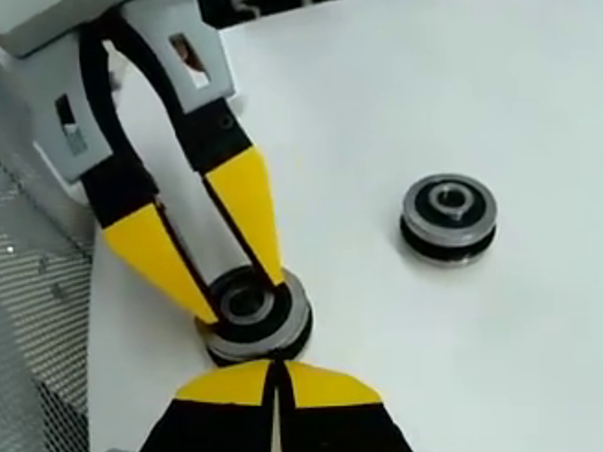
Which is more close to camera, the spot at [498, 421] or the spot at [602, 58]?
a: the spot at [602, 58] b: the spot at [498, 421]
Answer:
b
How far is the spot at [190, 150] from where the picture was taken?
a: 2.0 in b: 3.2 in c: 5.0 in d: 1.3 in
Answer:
c
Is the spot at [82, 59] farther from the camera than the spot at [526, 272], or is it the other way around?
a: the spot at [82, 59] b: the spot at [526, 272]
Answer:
b
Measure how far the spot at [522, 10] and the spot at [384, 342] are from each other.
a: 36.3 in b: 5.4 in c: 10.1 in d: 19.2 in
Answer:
d
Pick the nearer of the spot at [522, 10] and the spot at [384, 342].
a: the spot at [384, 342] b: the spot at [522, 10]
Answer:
a
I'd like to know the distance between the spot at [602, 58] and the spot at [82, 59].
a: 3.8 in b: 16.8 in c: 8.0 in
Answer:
b
